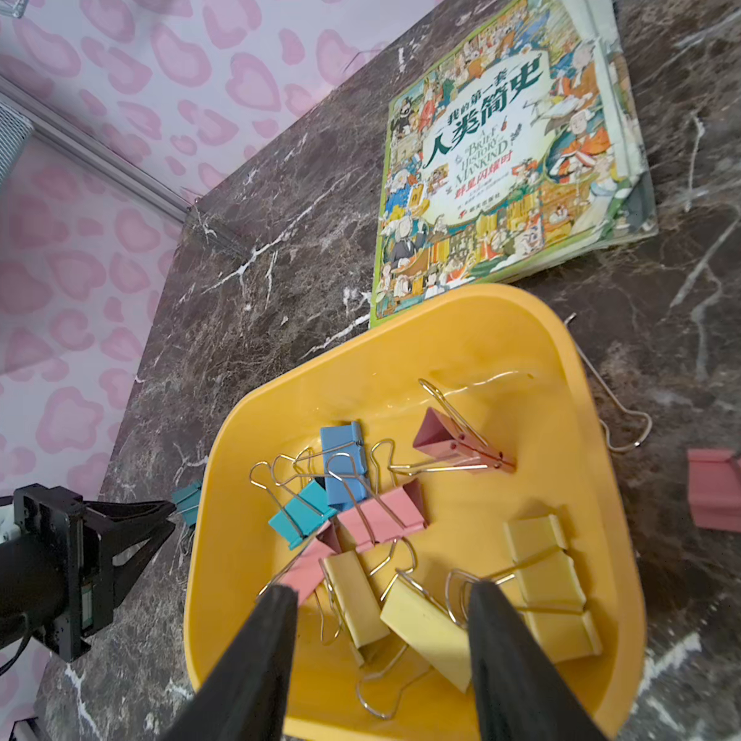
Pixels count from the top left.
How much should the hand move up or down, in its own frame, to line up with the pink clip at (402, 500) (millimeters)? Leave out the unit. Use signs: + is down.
75
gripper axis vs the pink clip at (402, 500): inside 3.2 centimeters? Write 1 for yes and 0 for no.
0
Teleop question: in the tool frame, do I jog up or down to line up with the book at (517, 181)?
up
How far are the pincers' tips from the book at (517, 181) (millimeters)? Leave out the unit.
249
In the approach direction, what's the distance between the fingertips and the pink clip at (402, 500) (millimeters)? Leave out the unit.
114
